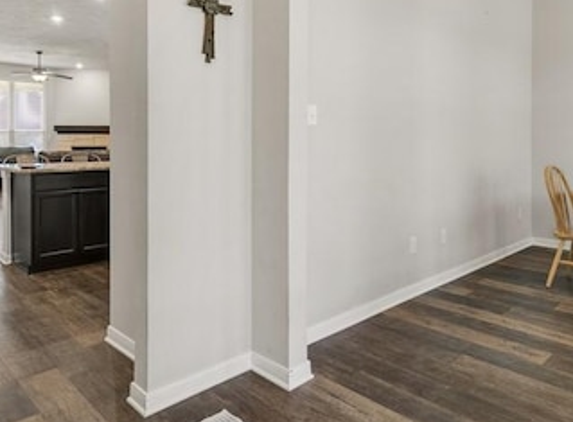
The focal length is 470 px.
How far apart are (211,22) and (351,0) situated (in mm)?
1154

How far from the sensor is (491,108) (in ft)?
14.3

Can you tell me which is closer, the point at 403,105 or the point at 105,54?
the point at 403,105

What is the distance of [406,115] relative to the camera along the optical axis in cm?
331

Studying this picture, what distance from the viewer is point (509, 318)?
3189 millimetres

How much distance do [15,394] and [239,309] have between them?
108 cm

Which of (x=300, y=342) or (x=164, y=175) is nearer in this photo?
(x=164, y=175)

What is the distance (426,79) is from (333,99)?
1.09 meters

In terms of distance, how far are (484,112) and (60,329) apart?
3.79 m

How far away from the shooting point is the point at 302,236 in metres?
2.28

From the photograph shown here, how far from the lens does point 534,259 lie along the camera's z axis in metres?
4.67

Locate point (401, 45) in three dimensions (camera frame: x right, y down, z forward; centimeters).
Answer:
(78, -116, 321)

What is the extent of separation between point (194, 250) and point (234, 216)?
0.27 meters

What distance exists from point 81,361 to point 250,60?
178 centimetres

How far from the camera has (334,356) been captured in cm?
260

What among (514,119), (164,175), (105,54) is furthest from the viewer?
(105,54)

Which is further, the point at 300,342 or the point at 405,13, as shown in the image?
the point at 405,13

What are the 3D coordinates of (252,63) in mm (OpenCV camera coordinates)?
(-178, -740, 2242)

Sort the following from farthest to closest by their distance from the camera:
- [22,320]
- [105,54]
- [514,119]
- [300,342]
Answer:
[105,54] > [514,119] > [22,320] > [300,342]

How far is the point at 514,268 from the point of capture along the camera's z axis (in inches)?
171

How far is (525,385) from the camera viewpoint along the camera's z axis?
7.85 ft

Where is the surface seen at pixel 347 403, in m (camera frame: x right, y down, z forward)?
(0.25, 0.82, 2.17)

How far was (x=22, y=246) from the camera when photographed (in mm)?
3970
